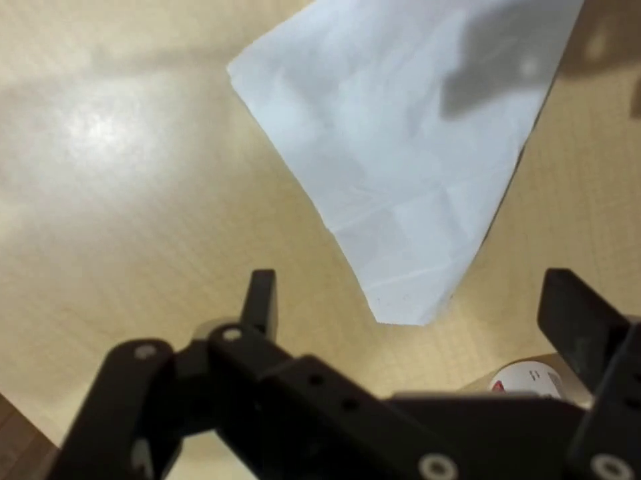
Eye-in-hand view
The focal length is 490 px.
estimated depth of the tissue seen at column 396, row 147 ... 0.273 meters
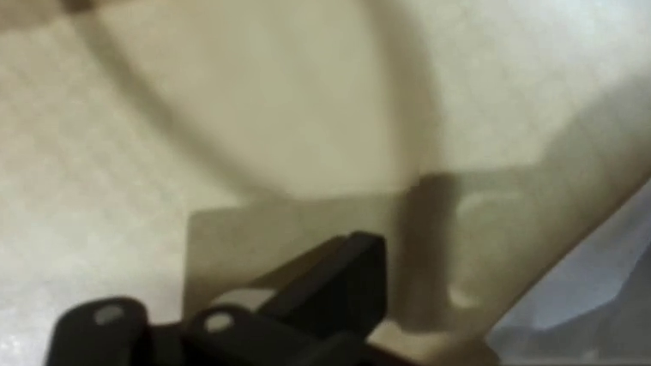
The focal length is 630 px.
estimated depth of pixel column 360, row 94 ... 0.146 meters
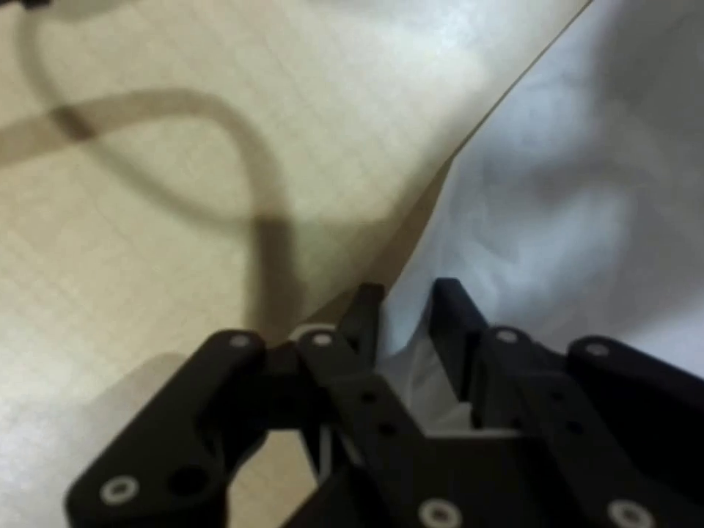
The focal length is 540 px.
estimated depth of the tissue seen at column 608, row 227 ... 0.191 meters
